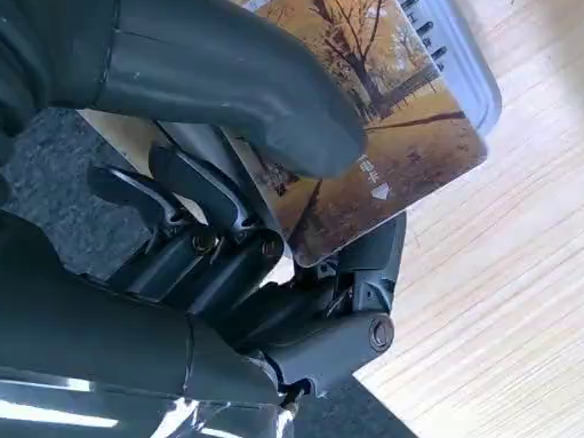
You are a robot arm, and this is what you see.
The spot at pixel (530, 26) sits 163 millimetres from the camera.
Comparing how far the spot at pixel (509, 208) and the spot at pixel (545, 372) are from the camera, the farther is the spot at pixel (545, 372).
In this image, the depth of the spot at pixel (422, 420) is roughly 251 millimetres.
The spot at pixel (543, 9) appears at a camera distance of 161 millimetres.
